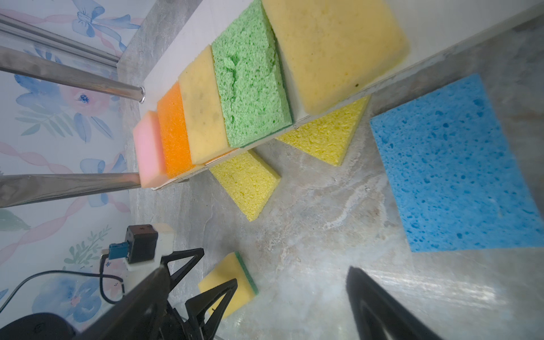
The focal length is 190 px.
### distance from camera to the spot at (311, 264), in centimetres? A rough figure will do. Say it as you would aloud.
Twenty-four centimetres.

### From the camera, how far is the spot at (439, 74), in centimetres? A rough figure will do. Say it as you would aloud.
Seventeen centimetres.

### Depth check: which is nearer the camera, the spot at (309, 276) or the spot at (462, 323)?
The spot at (462, 323).

### Need the closer of the spot at (138, 303) and the spot at (300, 89) to the camera.
The spot at (138, 303).

